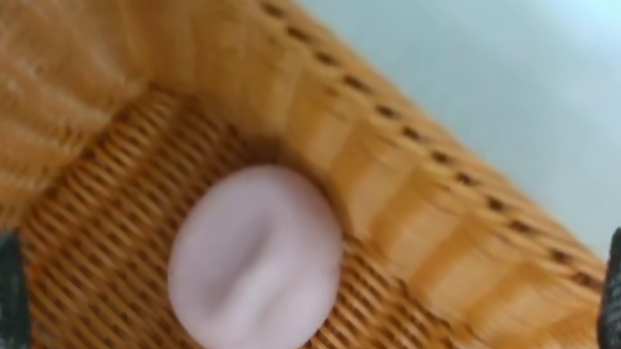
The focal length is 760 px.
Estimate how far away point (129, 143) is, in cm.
30.9
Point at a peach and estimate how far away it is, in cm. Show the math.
Location: (255, 263)
Edges: (189, 334), (325, 197)
Size in pixels = √((325 - 189)² + (334 - 197)²) = 193 px
Physical size ≈ 7.1 cm
Distance from the camera = focal length · physical size / size in pixels = 760 · 7.1 / 193 = 28.0 cm
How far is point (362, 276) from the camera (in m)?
0.299
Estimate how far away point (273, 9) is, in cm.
23.1
